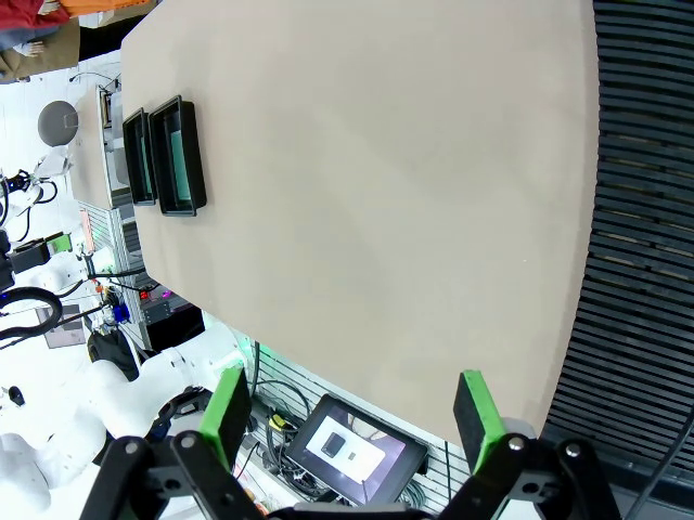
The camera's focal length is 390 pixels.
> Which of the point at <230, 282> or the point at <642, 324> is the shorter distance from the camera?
The point at <642, 324>
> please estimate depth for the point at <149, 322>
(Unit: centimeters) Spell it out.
One hundred eighty-four centimetres
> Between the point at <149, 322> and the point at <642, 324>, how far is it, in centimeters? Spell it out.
Two hundred five centimetres
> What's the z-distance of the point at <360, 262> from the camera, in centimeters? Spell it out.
Thirty-nine centimetres
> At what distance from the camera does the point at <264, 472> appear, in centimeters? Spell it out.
One hundred six centimetres
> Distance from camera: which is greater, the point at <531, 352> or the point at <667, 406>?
The point at <531, 352>
